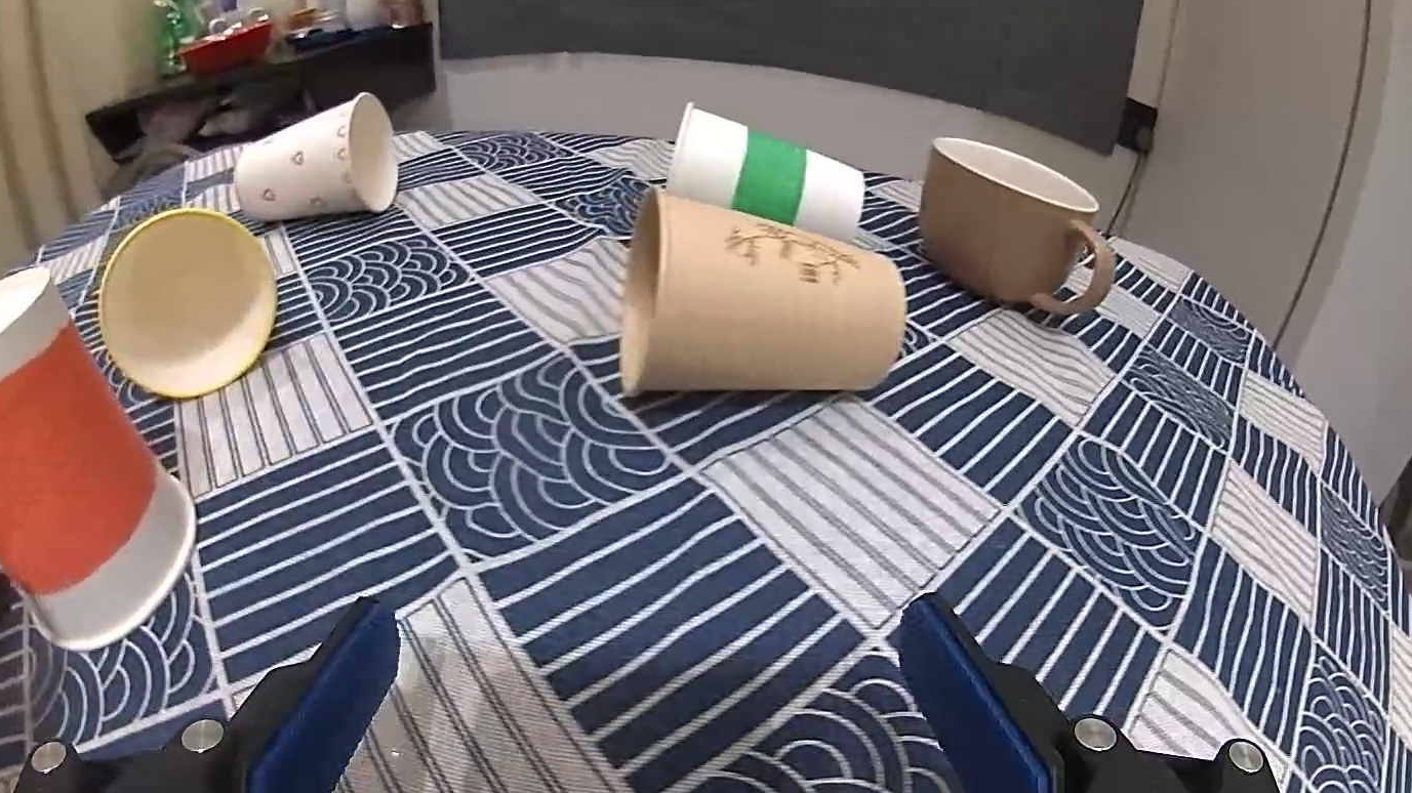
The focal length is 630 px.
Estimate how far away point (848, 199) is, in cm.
26.7
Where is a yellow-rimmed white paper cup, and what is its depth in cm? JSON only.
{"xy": [189, 292], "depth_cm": 19.9}
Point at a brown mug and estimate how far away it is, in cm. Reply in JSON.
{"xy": [1003, 223], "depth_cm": 25.8}
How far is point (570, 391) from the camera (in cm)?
21.7
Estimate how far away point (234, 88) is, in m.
0.760
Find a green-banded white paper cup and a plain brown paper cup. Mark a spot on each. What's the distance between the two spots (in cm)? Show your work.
Green-banded white paper cup: pixel (724, 163), depth ~ 26.1 cm
Plain brown paper cup: pixel (735, 301), depth ~ 17.9 cm
Difference across the image ~ 8.2 cm
Depth difference = 26.1 - 17.9 = 8.2 cm
Straight-line distance = sqrt(difference across the image**2 + depth difference**2) = sqrt(8.2**2 + 8.2**2) = 11.6 cm
